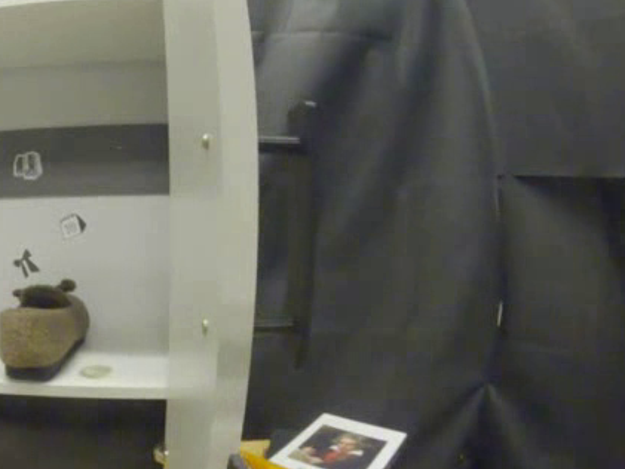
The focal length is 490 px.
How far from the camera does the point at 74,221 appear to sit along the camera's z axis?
0.649 m

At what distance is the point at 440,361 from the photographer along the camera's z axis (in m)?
1.156

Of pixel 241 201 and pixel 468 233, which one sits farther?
pixel 468 233

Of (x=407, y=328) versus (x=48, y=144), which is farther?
(x=407, y=328)

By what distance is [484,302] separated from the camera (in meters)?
1.164

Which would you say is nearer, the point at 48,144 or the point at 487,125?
the point at 48,144

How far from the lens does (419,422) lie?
45.88 inches

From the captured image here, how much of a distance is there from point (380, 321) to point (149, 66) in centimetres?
79.3

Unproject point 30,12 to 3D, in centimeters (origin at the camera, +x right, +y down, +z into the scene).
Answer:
(-25.9, -27.7, 38.4)

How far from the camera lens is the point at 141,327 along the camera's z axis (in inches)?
25.62

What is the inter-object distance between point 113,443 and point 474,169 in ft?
3.384

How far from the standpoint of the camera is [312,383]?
107.6 centimetres

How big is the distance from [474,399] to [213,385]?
46.96 inches

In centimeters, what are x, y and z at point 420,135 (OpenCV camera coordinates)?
(27.9, -26.1, 111.1)

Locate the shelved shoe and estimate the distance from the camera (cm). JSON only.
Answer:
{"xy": [42, 328], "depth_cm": 41.6}

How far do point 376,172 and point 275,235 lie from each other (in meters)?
0.290

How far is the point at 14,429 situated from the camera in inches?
21.44

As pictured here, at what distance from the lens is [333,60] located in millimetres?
1056
